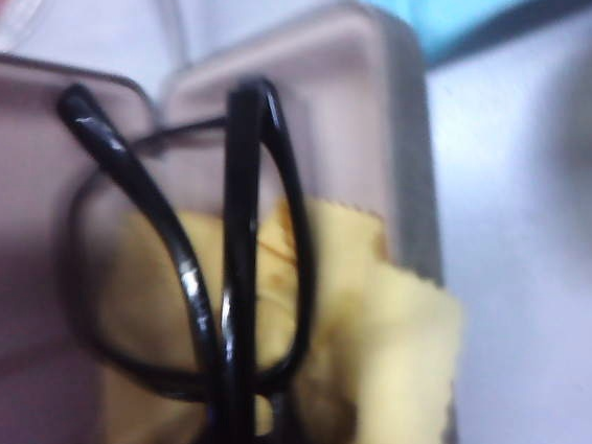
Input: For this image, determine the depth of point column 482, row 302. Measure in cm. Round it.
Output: The camera is separated from point column 482, row 302 by 12 cm.
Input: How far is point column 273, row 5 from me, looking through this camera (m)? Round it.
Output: In this image, the depth of point column 273, row 5 is roughly 0.12 m.
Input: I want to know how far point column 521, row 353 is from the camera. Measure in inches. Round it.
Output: The range from the camera to point column 521, row 353 is 5 in.
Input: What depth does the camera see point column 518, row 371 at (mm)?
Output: From the lens, point column 518, row 371 is about 120 mm away.
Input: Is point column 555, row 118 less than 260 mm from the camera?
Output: Yes.
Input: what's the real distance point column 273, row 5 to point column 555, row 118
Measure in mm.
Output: The estimated distance from point column 555, row 118 to point column 273, row 5 is 75 mm.
